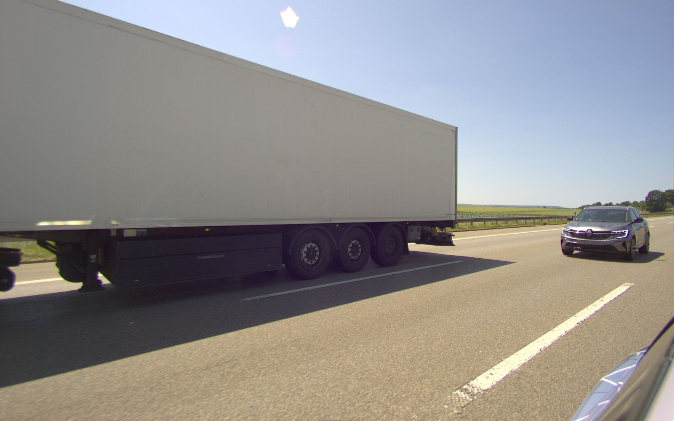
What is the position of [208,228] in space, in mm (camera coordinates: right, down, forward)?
(-2204, 369, 6189)

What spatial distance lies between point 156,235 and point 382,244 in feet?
17.6

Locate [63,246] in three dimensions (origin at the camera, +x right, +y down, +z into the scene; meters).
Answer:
(-4.47, 0.64, 5.78)

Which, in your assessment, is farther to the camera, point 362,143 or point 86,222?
point 362,143

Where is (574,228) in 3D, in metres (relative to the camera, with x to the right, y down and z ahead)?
(7.83, 0.69, 11.30)

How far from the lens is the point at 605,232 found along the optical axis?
10448 mm

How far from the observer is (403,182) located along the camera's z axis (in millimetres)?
9200

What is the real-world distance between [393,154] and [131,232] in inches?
240

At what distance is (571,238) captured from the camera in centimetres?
1115

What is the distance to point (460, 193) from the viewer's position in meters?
11.1

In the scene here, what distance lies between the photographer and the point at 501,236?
18.2 metres

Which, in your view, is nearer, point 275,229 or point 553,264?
point 275,229

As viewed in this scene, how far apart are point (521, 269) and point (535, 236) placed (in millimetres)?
11349

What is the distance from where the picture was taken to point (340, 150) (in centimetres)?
773

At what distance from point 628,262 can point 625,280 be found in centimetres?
339

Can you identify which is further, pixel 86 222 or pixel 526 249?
pixel 526 249

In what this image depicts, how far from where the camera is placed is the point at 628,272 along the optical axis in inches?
326

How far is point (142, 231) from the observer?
17.6ft

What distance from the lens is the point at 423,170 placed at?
32.2 ft

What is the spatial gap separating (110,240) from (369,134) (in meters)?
5.66

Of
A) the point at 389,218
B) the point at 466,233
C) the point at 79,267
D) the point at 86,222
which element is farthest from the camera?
the point at 466,233

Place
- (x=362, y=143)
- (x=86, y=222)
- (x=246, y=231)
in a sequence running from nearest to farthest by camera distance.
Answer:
(x=86, y=222) → (x=246, y=231) → (x=362, y=143)

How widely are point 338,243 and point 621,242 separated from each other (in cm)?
875
